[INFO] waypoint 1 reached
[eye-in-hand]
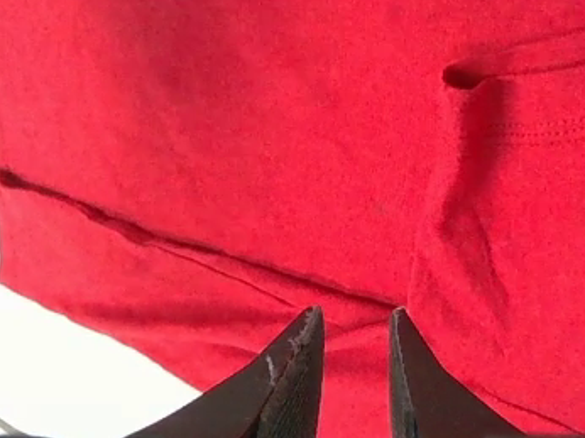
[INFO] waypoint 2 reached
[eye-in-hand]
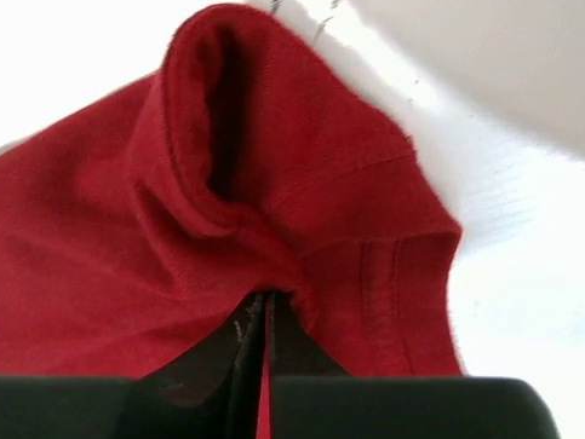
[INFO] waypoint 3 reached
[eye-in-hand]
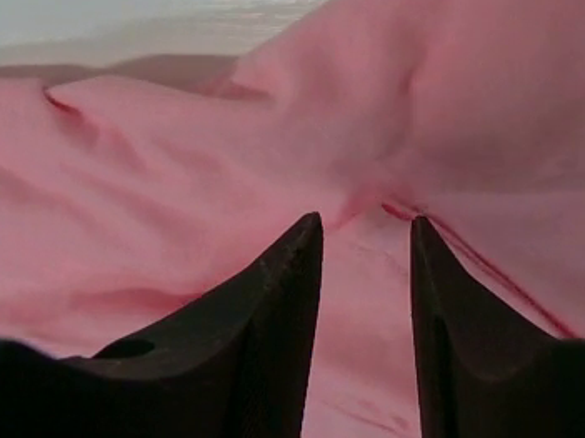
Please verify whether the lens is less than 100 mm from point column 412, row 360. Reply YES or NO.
NO
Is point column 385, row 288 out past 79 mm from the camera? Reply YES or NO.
YES
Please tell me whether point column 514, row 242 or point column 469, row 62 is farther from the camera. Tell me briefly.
I think point column 514, row 242.
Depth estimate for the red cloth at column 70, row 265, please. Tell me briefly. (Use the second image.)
Approximately 146 mm.
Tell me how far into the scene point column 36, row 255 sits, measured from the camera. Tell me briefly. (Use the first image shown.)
Looks like 509 mm.
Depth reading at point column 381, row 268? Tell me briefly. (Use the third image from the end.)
It's about 294 mm away.
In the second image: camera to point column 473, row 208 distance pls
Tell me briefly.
About 128 mm from the camera.
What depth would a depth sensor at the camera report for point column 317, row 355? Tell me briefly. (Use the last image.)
It's roughly 210 mm from the lens.
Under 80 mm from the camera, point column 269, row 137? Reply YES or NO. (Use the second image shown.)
NO
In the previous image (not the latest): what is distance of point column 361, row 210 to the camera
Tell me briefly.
Its depth is about 127 mm.
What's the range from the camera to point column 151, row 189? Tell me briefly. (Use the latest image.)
Around 197 mm.
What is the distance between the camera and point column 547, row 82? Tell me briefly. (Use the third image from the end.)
216 mm or so.
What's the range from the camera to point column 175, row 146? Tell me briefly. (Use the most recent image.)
185 mm.
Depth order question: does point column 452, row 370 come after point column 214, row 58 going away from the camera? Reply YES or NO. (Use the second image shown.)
YES
